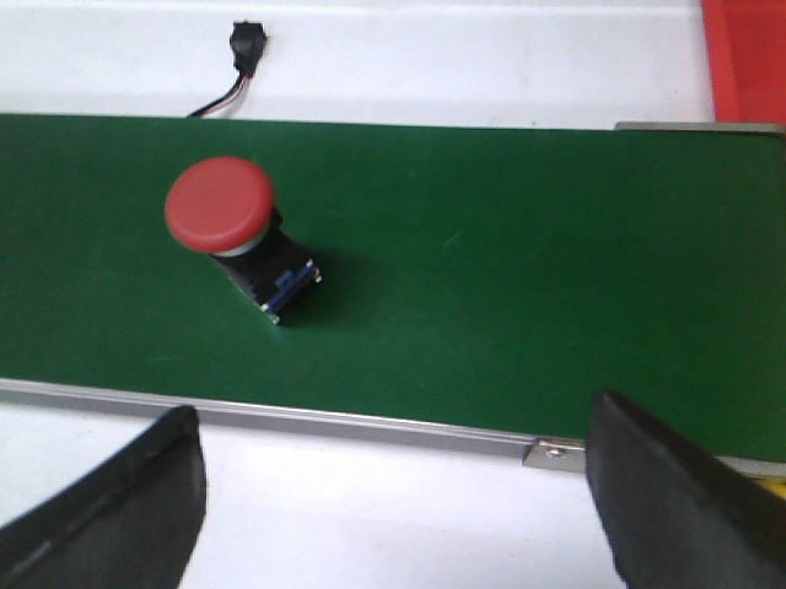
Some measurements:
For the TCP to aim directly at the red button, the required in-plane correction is 2.3 inches to the left and 1.0 inches up.
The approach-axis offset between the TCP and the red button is 3.8 inches.
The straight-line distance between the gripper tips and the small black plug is 14.8 inches.
